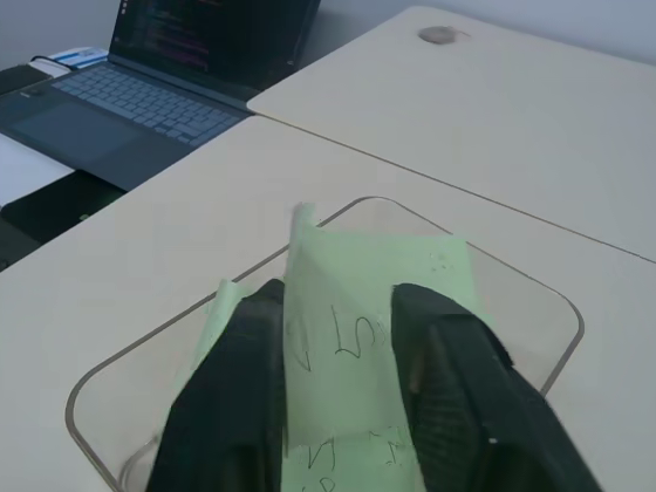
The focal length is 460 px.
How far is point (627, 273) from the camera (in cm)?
30.8
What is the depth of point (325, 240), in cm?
11.1
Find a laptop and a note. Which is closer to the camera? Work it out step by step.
Laptop: pixel (193, 90), depth ≈ 73.5 cm
Note: pixel (342, 275), depth ≈ 10.6 cm
Compare the depths: 10.6 < 73.5
Closer: note
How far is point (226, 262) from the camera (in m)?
0.28
